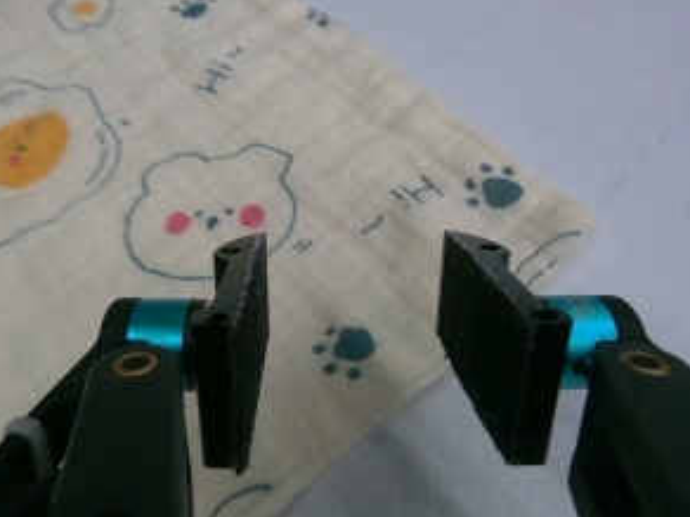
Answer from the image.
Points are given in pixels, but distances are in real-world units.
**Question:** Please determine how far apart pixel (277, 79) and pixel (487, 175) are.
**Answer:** Around 3.2 inches, point to point.

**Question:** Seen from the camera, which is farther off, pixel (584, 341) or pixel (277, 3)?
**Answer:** Pixel (277, 3), by depth.

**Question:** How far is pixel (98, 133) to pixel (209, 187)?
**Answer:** Roughly 2.0 inches.

